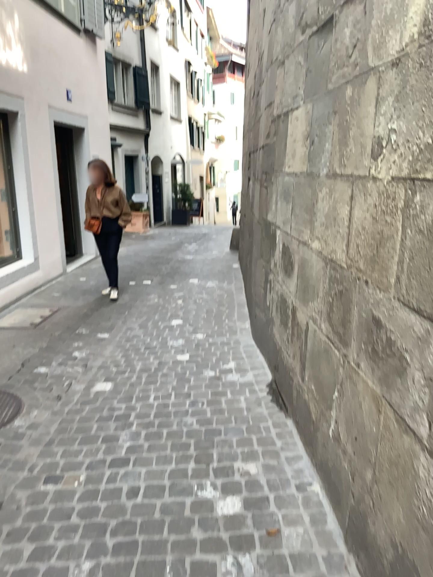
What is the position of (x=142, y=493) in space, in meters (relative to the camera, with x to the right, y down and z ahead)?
(-0.33, 0.94, 2.15)

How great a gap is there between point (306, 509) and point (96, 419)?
4.41ft

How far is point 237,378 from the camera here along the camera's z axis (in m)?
3.28

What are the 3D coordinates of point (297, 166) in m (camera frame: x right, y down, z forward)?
(0.45, -0.63, 2.64)

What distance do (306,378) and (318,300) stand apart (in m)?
0.46

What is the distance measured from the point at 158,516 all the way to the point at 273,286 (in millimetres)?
1804

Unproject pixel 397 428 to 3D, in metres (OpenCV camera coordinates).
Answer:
(0.54, 0.43, 1.43)

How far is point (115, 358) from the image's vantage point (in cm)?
376

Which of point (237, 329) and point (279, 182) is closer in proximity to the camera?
point (279, 182)

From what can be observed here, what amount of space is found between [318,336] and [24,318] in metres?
3.57

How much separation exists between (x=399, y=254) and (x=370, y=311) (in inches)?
10.8

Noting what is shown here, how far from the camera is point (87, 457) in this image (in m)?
2.45

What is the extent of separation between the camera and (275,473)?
2256 millimetres

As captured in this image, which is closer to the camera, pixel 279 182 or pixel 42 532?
pixel 42 532

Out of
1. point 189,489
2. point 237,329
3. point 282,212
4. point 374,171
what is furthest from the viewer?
point 237,329

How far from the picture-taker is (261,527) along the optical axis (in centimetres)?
193

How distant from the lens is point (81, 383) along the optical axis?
3.30 metres

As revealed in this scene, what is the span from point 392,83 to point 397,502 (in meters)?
1.26

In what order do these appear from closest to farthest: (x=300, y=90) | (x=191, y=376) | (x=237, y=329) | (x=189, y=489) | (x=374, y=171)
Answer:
(x=374, y=171) < (x=189, y=489) < (x=300, y=90) < (x=191, y=376) < (x=237, y=329)

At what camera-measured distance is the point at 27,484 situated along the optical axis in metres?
2.28

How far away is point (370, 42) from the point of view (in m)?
1.65

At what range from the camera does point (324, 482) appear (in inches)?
83.7

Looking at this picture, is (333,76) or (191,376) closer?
(333,76)
